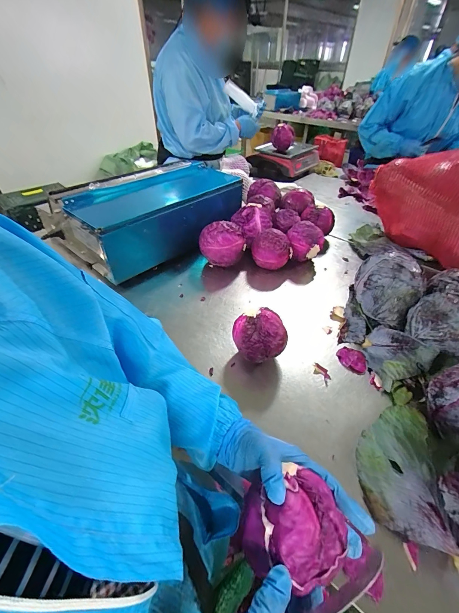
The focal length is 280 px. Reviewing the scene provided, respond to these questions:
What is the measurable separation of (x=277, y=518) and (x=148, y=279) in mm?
633

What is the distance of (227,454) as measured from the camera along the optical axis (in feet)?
1.116

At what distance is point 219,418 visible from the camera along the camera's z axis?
0.352 metres

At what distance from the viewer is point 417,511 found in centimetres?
36.9

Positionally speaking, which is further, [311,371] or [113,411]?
[311,371]

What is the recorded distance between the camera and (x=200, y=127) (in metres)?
1.191

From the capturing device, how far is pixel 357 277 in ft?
2.132

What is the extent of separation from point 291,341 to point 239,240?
1.047ft

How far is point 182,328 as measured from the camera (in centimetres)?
63.6

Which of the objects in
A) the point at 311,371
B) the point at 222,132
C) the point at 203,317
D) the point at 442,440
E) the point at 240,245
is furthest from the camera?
the point at 222,132

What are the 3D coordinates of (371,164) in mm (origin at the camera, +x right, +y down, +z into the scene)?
(714, -712, 1412)

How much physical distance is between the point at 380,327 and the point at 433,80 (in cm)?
132.3

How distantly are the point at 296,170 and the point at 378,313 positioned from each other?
1.094m

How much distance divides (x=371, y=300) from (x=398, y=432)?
26.9 cm

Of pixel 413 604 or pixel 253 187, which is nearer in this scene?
pixel 413 604

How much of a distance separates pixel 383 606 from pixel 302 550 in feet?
0.565

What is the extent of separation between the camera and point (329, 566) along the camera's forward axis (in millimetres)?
247

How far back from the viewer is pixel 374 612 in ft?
1.014

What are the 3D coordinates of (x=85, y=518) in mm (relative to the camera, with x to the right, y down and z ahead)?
(-86, 126, 168)

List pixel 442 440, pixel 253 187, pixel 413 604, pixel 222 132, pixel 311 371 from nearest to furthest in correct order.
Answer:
pixel 413 604 < pixel 442 440 < pixel 311 371 < pixel 253 187 < pixel 222 132

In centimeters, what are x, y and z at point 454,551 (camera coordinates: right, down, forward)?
(26.9, 29.2, 33.5)

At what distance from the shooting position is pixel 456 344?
0.480 meters

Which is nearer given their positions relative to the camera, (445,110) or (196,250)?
(196,250)
